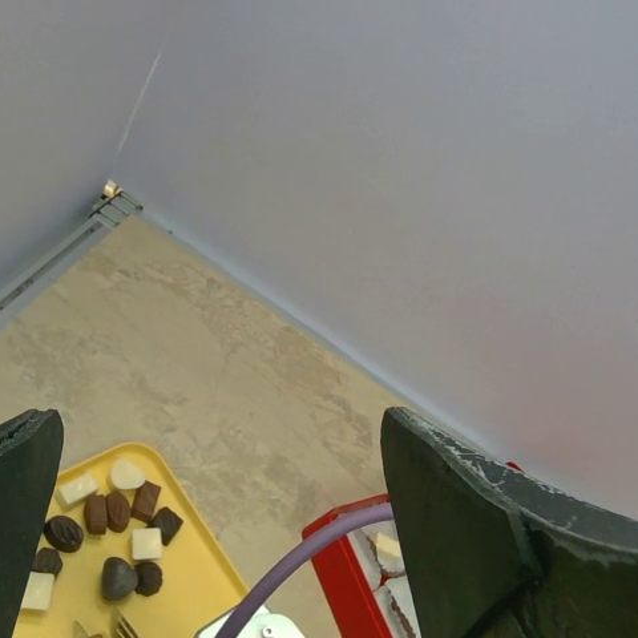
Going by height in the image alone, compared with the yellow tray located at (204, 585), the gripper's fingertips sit higher.
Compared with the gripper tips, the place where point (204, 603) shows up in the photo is lower.
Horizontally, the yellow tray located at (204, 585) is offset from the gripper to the left.
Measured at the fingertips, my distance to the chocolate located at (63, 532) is 39.7 cm.
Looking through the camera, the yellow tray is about 52.7 cm away.
